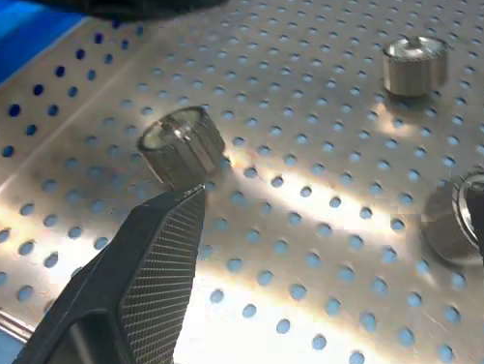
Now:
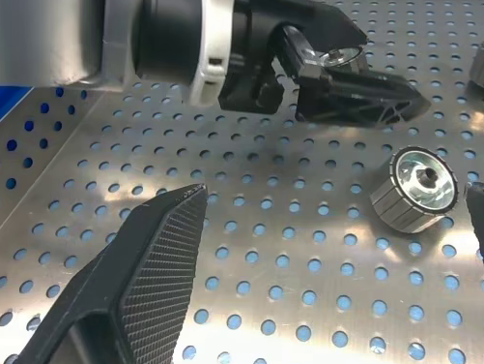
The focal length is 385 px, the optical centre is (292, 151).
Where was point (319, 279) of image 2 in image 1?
[347, 289]
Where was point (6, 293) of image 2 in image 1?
[31, 221]
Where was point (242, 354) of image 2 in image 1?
[252, 348]
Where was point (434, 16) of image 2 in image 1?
out of view
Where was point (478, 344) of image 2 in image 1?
out of view
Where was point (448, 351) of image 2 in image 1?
out of view
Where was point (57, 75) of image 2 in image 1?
moved
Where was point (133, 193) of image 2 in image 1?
hidden
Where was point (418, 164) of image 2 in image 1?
out of view
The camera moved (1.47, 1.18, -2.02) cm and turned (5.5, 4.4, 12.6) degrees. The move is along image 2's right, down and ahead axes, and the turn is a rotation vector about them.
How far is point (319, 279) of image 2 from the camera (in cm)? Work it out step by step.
In image 1: (347, 289)
Lens distortion: small
Corrected for the turn = (347, 289) rotated by (-5.5, -4.4, -12.6) degrees = (352, 317)
Disparity in y = 317 - 279 = 38 px
Pixels from centre = 317 - 151 = 166 px
Depth = (focal length * move down - pixels from centre * move ahead) / disparity = (385 * 1.18 - 166 * (-2.02)) / 38 = (454.3 - (-335.32)) / 38 = 789.62 / 38 = 20.8 cm
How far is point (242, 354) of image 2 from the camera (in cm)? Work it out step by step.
In image 1: (252, 348)
Lens distortion: small
Corrected for the turn = (252, 348) rotated by (-5.5, -4.4, -12.6) degrees = (270, 406)
Disparity in y = 406 - 354 = 52 px
Pixels from centre = 406 - 151 = 255 px
Depth = (focal length * move down - pixels from centre * move ahead) / disparity = (385 * 1.18 - 255 * (-2.02)) / 52 = (454.3 - (-515.1)) / 52 = 969.4 / 52 = 18.6 cm
